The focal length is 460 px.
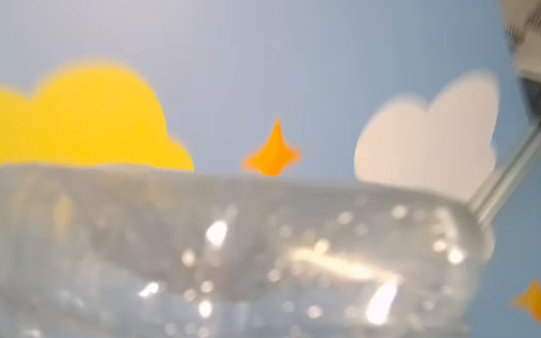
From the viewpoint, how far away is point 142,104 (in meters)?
0.358

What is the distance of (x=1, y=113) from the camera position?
29.4cm

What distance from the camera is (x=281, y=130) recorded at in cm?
45.8

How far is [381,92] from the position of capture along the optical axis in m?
0.525

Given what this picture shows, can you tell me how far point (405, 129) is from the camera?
0.578 m

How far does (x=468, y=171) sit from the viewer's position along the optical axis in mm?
706

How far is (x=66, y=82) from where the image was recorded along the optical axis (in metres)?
0.315

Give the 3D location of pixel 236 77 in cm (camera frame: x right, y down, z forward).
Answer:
(-3.1, -6.8, 40.3)

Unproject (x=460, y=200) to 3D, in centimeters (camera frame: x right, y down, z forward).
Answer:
(27.1, 5.1, 72.3)

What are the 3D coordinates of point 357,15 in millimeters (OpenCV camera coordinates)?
(75, -126, 463)

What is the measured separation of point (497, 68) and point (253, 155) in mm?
363

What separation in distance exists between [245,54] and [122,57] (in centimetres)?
10.7

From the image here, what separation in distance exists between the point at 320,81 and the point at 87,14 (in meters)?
0.229

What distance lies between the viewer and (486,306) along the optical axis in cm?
71.5

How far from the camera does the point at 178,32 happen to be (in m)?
0.355
